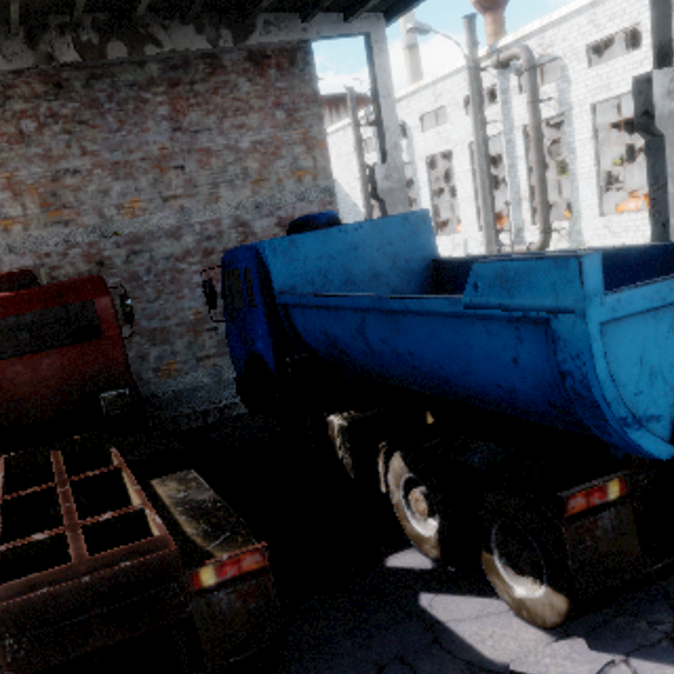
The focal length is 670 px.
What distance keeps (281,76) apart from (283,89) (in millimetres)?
262

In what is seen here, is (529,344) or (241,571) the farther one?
(529,344)

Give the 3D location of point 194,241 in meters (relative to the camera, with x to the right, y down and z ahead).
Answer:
(-3.16, -2.04, 14.57)

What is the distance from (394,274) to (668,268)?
4.13 m

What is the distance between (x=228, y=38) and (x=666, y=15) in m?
7.96

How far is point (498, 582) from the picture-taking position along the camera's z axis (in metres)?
6.41

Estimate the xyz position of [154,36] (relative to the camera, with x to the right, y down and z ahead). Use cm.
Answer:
(-360, -575, 1322)

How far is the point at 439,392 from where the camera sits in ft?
25.8

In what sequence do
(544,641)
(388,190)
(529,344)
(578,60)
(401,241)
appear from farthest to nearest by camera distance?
1. (578,60)
2. (388,190)
3. (401,241)
4. (544,641)
5. (529,344)

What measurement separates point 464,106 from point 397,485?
37404 mm

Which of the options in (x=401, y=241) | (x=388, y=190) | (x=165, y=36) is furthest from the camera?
(x=388, y=190)

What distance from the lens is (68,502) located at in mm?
6190

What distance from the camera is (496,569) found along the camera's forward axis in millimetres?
6396

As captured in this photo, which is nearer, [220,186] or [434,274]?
[434,274]

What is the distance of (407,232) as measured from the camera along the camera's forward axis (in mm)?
10797

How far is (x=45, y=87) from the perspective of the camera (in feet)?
42.8

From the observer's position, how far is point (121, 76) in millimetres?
13686

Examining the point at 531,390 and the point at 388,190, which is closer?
the point at 531,390

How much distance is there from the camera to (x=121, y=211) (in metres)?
13.8

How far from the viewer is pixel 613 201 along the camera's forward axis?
37541 millimetres

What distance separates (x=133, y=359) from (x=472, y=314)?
9.96m

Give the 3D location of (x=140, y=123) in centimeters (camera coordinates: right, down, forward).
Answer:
(-413, -437, 1391)

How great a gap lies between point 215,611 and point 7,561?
188 centimetres
